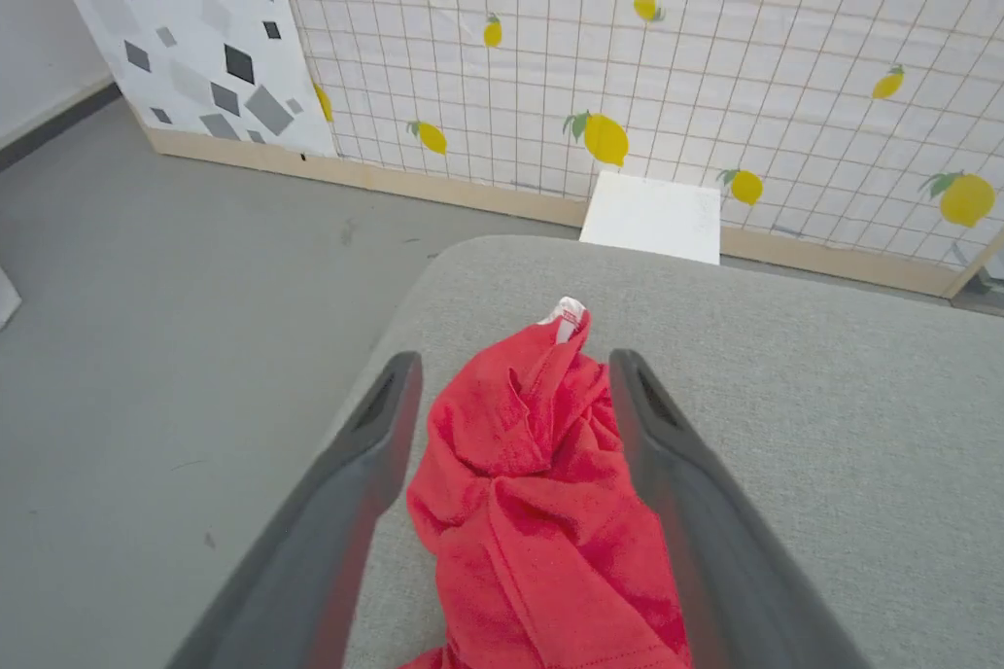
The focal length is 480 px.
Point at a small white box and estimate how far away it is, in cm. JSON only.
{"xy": [651, 216], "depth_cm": 79.6}
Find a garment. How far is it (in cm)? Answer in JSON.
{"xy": [538, 526], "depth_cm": 19.8}
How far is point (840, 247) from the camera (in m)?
0.846
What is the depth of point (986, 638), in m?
0.221
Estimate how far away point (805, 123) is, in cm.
71.6
